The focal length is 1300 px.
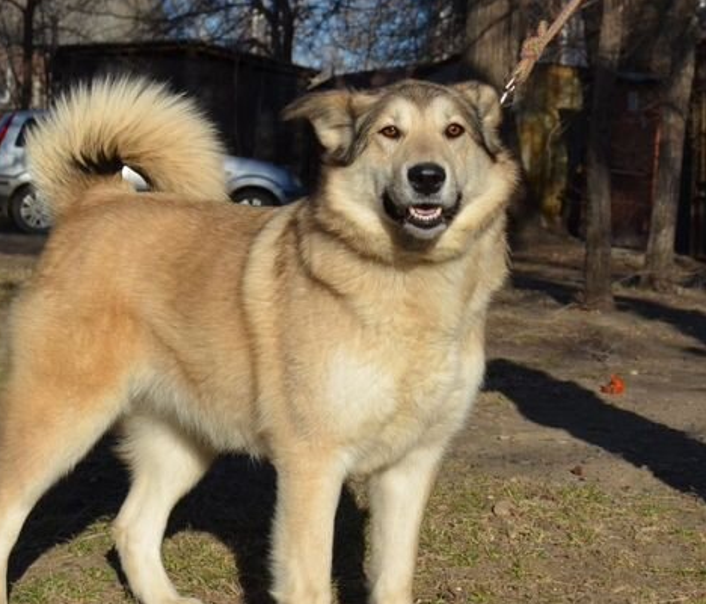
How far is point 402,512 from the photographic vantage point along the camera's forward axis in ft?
12.3

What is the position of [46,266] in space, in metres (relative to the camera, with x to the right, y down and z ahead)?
(-1.00, -0.12, 4.23)

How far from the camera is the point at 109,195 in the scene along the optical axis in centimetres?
450

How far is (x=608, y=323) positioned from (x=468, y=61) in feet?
9.26

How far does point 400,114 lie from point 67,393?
52.3 inches

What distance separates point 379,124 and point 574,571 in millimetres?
1725

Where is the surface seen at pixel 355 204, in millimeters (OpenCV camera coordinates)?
(6, -281, 3742)

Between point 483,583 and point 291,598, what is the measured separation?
1007mm

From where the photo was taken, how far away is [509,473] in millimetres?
5770

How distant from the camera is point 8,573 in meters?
4.37

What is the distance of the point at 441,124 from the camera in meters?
3.77

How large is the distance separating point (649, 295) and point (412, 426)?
31.6ft

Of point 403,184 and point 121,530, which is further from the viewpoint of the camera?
point 121,530

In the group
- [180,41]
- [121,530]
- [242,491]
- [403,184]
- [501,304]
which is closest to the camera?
[403,184]

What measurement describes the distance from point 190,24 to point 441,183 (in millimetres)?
24471

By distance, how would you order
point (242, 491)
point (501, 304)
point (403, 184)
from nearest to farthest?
1. point (403, 184)
2. point (242, 491)
3. point (501, 304)

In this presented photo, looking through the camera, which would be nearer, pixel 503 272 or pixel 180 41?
pixel 503 272

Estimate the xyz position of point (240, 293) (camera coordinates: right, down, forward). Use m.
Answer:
(-0.34, -0.02, 3.89)

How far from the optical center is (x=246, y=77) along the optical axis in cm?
2659

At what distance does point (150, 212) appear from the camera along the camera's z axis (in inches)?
168

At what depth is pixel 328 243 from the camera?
12.2ft

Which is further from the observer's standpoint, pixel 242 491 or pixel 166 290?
pixel 242 491

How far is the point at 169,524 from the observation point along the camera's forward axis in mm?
5045
